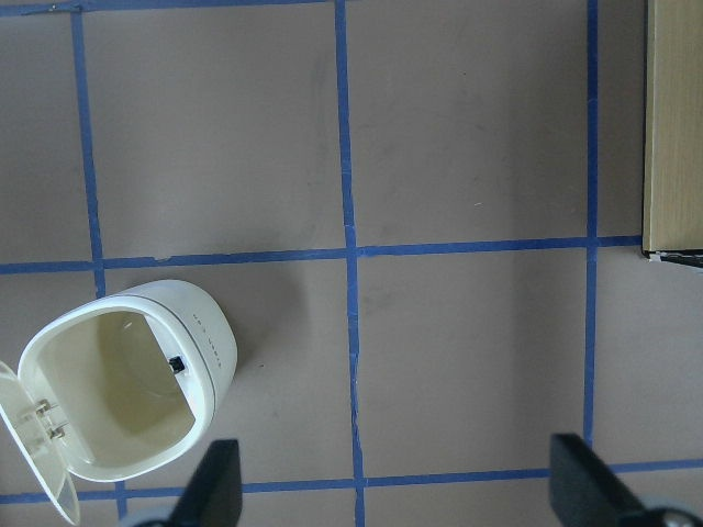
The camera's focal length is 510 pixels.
| the lid fingertip range | 30 cm |
